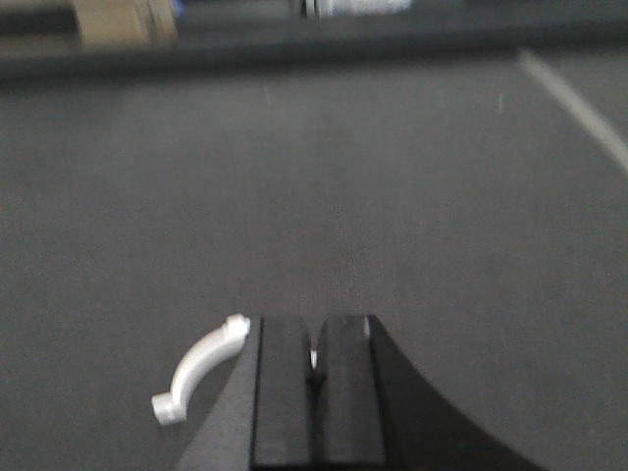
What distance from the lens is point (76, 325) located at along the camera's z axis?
0.49m

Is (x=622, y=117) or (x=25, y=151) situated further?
(x=25, y=151)

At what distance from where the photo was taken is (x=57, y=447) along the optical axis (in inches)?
15.61

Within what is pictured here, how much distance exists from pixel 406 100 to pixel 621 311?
479 mm

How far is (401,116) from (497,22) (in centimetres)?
30.4

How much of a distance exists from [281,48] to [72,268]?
56.9cm

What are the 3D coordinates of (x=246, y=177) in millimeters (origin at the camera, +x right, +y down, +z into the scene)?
(-92, -60, 674)

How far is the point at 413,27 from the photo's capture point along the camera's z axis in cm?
89.9

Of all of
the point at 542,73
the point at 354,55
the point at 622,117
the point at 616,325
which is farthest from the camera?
the point at 354,55

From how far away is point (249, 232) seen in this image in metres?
0.58

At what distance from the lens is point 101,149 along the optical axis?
76.4 cm

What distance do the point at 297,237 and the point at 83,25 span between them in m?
0.67

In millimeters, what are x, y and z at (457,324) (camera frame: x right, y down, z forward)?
(135, 98, 456)

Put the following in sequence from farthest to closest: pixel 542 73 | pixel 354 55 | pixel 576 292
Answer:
pixel 354 55 → pixel 542 73 → pixel 576 292

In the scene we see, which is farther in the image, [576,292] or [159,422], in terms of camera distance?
[576,292]

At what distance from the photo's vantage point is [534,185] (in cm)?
60.6

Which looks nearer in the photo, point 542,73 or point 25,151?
point 25,151

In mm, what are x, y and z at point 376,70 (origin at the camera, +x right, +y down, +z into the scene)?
(120, -286, 928)

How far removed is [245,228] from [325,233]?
9.8 centimetres

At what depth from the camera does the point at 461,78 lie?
0.86 metres

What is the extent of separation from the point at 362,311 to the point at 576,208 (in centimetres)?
29.0

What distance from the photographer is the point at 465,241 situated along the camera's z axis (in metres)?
0.54

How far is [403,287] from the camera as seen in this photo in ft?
1.63
